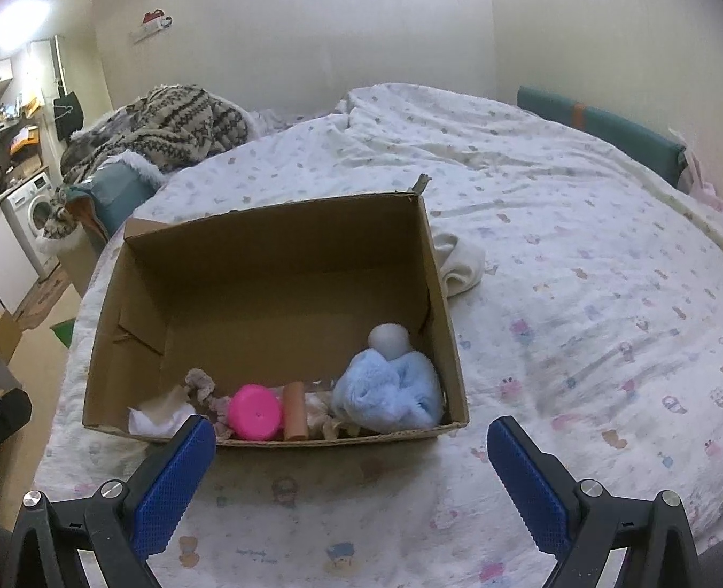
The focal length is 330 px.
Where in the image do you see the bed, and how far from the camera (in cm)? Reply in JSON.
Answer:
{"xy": [598, 255], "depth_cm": 40.3}

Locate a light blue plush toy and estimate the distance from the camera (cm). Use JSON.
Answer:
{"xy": [388, 393], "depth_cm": 19.2}

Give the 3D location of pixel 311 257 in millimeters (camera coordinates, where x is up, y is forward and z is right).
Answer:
(35, 317, -48)

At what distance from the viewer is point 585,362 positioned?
26.8 centimetres

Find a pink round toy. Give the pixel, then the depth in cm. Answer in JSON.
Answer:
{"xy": [255, 413], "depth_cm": 23.3}

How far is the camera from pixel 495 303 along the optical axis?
1.136ft

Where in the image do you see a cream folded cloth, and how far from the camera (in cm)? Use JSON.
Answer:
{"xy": [457, 266], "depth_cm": 33.4}

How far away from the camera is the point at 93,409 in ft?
0.597

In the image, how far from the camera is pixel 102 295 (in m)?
0.379

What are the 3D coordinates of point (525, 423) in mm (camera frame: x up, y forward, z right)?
(-111, 250, 147)

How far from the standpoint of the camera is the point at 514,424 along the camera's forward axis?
0.296 feet

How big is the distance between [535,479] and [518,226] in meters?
0.473

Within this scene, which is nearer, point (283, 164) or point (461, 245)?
point (461, 245)

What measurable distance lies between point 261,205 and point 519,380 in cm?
56.2

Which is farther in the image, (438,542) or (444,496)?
(444,496)

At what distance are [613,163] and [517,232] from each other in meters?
0.620

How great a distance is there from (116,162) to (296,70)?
1202mm

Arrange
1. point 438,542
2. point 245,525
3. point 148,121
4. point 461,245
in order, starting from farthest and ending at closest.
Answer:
point 148,121
point 461,245
point 245,525
point 438,542

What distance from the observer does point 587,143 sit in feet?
2.498

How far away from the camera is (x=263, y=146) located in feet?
2.849

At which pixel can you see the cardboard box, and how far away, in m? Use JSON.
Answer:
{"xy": [270, 255], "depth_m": 0.307}

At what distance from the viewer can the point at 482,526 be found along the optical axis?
0.554ft
